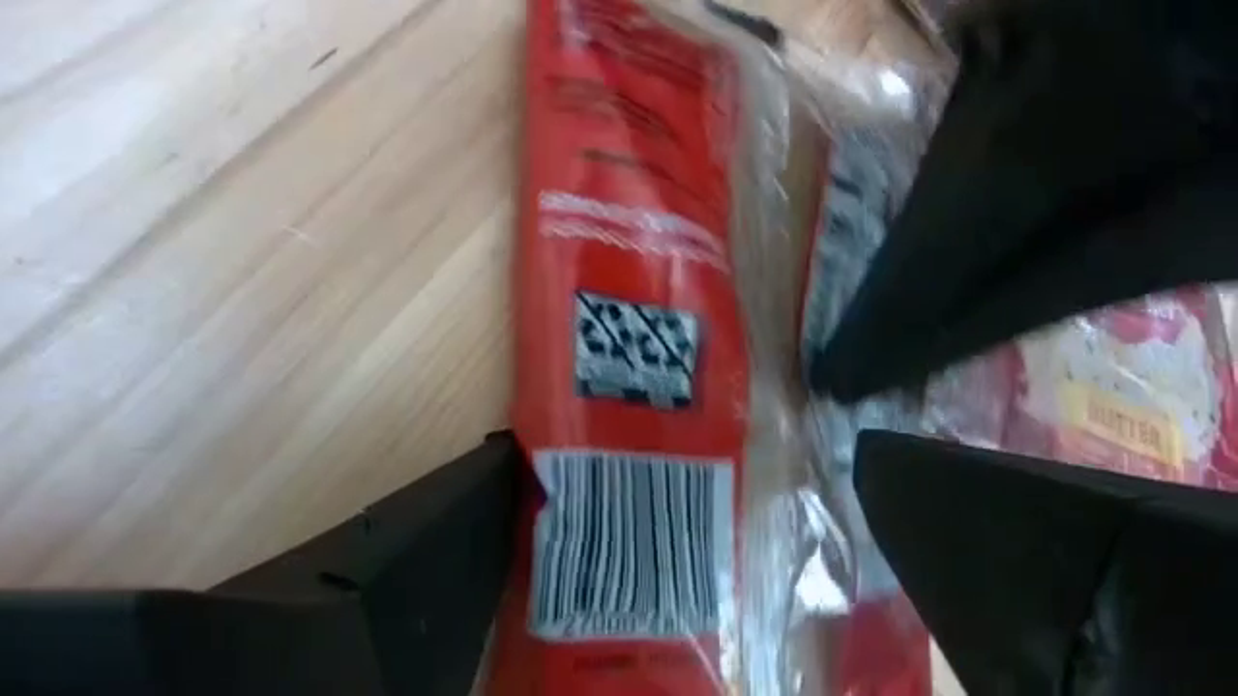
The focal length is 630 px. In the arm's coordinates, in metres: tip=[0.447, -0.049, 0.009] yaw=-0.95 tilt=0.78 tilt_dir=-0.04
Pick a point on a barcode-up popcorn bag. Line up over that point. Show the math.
Barcode-up popcorn bag: pixel (629, 366)
Going straight down, the gripper lands at: (682, 464)
Gap right in the picture ≈ -0.013 m
Gap up in the picture ≈ 0.016 m
Picture right, in the arm's axes = (cos(yaw), sin(yaw)) = (cos(-0.95), sin(-0.95)) = (0.582, -0.813)
Picture up, in the arm's axes = (-sin(yaw), cos(yaw)) = (0.813, 0.582)
Move = gap right × picture right + gap up × picture up = -0.013 × (0.582, -0.813) + 0.016 × (0.813, 0.582) = (0.005, 0.020) m
Goal = tip + move = (0.447, -0.049) + (0.005, 0.020) = (0.452, -0.029) m
Distance to move = √(0.005² + 0.020²) = 0.021 m
Lined up already (within 0.02 m)? 0.021 ≥ 0.02, so no
